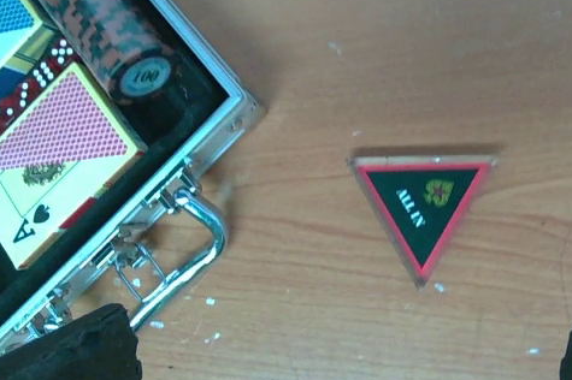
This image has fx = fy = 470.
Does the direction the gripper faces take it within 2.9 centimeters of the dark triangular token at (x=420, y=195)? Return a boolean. False
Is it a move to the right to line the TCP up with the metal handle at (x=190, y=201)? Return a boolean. False
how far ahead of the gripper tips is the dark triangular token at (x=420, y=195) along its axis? 11.8 centimeters
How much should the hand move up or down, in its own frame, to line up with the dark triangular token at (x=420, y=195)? 3.7 centimeters down
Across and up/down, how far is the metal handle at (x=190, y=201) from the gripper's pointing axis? 7.7 centimeters left, 4.2 centimeters down
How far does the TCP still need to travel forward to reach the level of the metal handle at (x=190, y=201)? 12.0 centimeters
